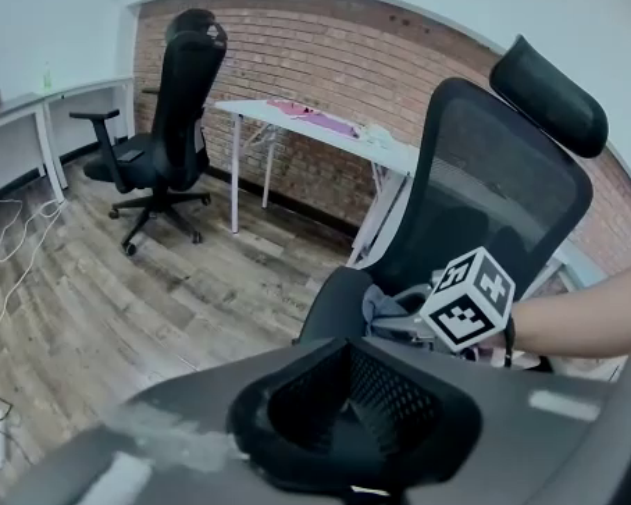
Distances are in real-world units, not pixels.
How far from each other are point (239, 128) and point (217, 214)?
0.654 meters

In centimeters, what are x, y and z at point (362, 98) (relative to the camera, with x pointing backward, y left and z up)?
(-94.6, -23.8, 84.2)

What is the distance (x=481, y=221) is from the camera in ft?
1.244

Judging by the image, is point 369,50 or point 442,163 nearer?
point 442,163

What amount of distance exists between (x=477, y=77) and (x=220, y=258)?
1.660m

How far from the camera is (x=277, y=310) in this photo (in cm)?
97.4

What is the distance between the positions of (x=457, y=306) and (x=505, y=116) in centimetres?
42.7

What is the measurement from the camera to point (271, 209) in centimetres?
149.9

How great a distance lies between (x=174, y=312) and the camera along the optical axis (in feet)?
2.748

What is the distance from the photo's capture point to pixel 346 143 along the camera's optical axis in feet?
2.068

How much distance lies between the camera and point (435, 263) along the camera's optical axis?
0.456 metres

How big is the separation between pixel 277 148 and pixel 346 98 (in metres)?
0.560

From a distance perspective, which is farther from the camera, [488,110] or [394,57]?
[394,57]

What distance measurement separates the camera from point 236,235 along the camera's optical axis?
1243 millimetres

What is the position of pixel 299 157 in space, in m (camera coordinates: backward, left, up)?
(-1.292, 0.114, 0.617)

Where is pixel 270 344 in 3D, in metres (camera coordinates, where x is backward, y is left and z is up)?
(-0.860, 0.194, -0.388)

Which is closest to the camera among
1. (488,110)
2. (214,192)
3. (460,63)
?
(488,110)

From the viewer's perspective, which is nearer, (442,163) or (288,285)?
(442,163)

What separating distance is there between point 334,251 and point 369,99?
93.3 centimetres

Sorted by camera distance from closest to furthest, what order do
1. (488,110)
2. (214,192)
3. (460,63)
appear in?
(488,110)
(460,63)
(214,192)

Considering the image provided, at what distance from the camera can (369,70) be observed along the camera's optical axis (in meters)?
0.845

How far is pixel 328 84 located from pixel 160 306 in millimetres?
1404

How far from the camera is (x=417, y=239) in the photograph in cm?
44.3
